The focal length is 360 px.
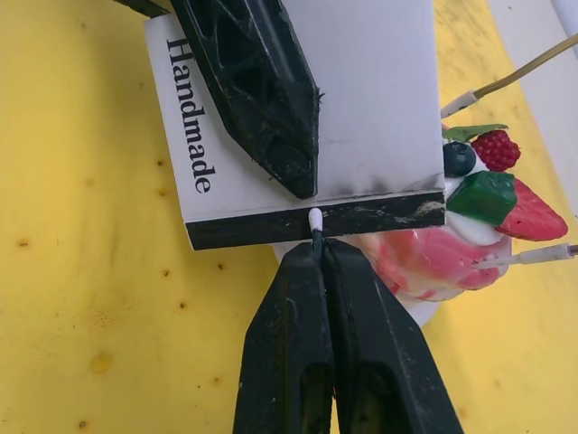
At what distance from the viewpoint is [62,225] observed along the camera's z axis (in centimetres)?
13.4

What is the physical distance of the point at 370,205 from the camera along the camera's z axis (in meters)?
0.098

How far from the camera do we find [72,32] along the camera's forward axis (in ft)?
0.529

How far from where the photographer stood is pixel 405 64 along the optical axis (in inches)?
3.54

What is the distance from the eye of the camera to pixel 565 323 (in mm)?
281

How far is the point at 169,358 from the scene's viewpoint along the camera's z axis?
13.7cm

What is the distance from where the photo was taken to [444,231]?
13.5cm

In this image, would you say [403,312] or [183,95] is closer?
[403,312]

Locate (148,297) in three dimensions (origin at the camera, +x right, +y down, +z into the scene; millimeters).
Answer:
(-55, 32, 141)

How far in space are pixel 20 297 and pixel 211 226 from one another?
0.075m

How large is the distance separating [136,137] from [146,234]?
46 mm

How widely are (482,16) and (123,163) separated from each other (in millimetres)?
437

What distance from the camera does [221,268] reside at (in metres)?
0.159

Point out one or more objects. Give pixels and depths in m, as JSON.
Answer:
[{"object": "matchbox", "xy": [379, 117], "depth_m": 0.093}, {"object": "black striking strip", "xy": [262, 232], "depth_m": 0.107}]

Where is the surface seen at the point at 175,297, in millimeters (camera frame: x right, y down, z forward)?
(-46, 33, 145)

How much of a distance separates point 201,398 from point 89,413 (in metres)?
0.039

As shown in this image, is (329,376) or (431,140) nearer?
(329,376)

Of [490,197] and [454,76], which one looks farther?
[454,76]
